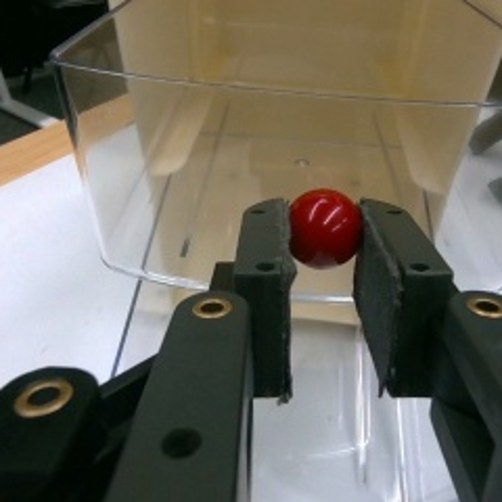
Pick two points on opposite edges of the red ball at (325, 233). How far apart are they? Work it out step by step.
Actual span ≈ 1.8 cm
Opposite edges: (325, 189), (325, 266)
Apparent span = 266 − 189 = 77 px
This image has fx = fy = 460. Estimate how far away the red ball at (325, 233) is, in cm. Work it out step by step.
Depth = focal length × actual span / apparent span = 460 × 1.8 / 77 = 10.8 cm
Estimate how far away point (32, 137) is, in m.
0.450
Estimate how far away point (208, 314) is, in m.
0.074
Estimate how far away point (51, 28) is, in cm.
211.2
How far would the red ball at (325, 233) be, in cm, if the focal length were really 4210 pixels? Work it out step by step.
Depth = focal length × actual span / apparent span = 4210 × 1.8 / 77 = 98.4 cm
